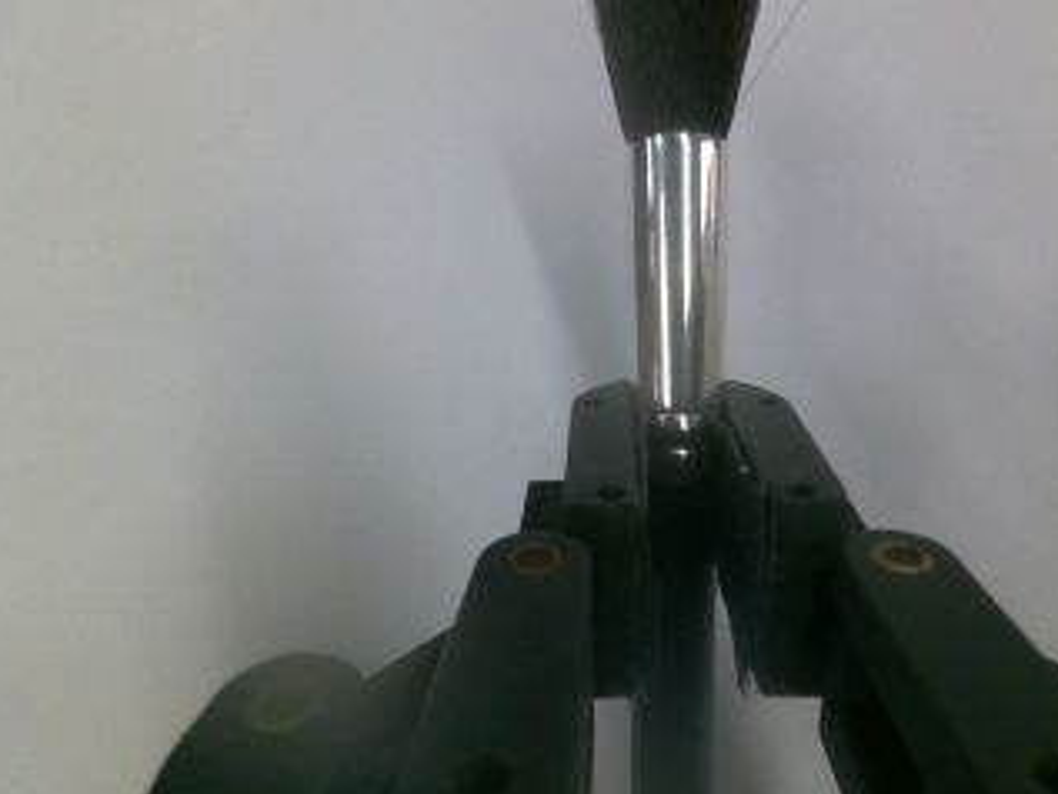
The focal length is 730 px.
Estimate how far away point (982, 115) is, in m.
0.166
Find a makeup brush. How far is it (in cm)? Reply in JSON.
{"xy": [672, 41], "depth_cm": 8.0}
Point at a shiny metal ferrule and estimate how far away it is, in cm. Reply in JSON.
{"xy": [675, 158], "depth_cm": 8.3}
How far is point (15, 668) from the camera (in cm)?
13.9
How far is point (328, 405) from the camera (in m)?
0.152
